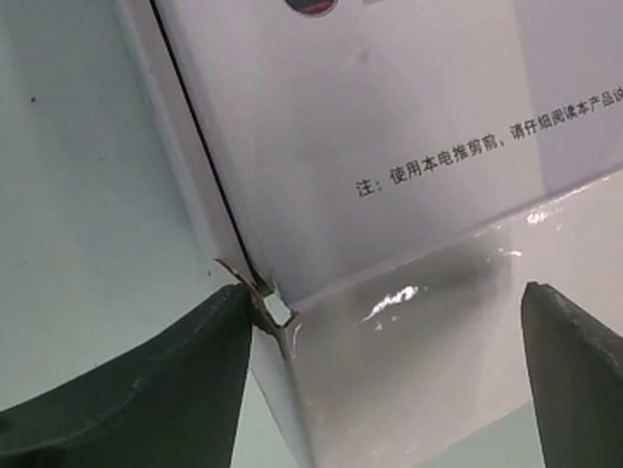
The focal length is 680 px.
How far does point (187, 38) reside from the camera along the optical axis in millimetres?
124

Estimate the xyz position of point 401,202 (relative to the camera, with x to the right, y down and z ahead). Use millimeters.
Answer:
(18, -6, 132)

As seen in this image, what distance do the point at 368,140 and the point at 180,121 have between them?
37 mm

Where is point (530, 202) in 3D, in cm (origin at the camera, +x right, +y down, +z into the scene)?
(4.7, -0.7, 13.7)

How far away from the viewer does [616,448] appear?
8.2 centimetres

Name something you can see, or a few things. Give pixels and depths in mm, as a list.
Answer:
- box [528, 49]: 140 mm

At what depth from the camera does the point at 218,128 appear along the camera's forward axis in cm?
12.6

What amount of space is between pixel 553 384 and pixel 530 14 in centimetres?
8.1

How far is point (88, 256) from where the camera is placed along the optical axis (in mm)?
218

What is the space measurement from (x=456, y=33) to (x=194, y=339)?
0.082 m

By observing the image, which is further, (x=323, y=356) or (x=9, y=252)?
(x=9, y=252)

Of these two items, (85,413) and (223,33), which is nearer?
(85,413)

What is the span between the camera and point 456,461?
0.267 metres

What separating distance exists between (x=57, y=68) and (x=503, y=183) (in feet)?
0.469

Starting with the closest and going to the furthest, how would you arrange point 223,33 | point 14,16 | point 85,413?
point 85,413
point 223,33
point 14,16

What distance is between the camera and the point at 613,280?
15.8 cm

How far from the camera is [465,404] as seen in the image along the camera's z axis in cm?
15.5

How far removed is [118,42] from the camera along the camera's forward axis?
21.1cm
